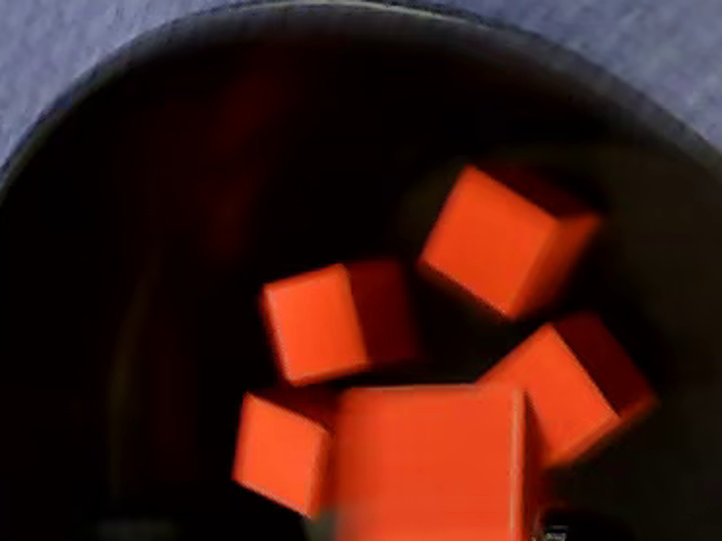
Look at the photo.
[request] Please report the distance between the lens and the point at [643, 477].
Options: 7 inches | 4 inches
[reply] 7 inches
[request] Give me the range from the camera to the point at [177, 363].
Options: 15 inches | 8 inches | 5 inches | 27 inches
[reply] 8 inches
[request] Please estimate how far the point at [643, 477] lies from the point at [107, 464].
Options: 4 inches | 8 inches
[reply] 4 inches
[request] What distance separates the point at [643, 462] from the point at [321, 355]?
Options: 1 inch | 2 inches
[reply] 2 inches
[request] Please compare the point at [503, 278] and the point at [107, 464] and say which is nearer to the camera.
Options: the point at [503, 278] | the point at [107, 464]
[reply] the point at [503, 278]
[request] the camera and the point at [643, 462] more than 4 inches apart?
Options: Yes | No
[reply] Yes
